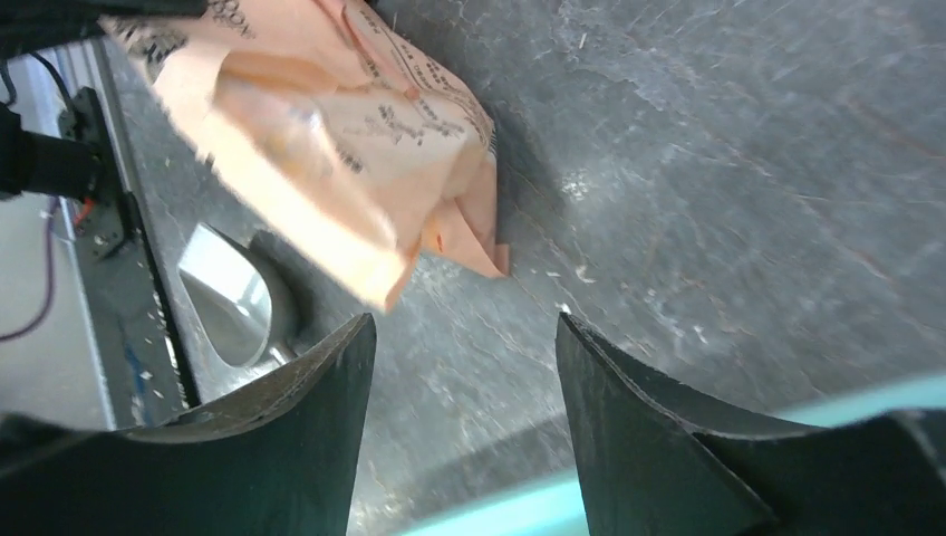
The pouch at x=325, y=146 sits 6.9 inches from the camera.
The pouch at x=325, y=146 is positioned to the gripper's left.
